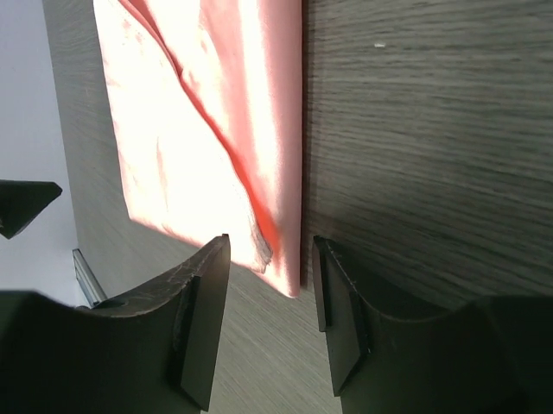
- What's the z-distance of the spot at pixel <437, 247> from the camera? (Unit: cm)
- 11.2 cm, roughly.
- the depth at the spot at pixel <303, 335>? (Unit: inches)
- The camera is 6.9 in from the spot at pixel <303, 335>.
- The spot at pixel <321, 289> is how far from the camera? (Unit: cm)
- 13.8 cm.
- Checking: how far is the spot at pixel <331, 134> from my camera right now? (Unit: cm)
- Around 13.9 cm.
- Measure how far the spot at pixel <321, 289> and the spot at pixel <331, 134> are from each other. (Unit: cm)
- I get 6.3 cm.
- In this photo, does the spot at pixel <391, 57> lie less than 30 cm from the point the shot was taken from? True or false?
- True
